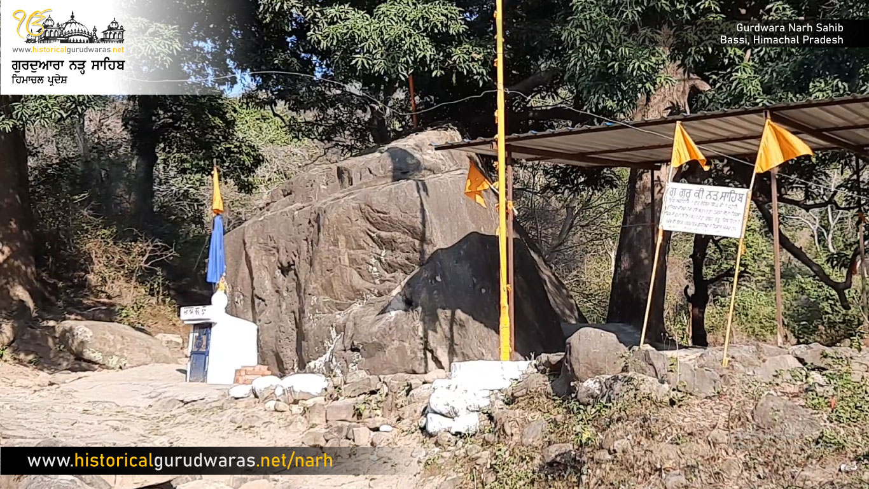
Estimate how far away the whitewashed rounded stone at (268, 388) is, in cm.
1041.4
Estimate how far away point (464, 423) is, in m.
8.125
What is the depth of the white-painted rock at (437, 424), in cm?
831.2
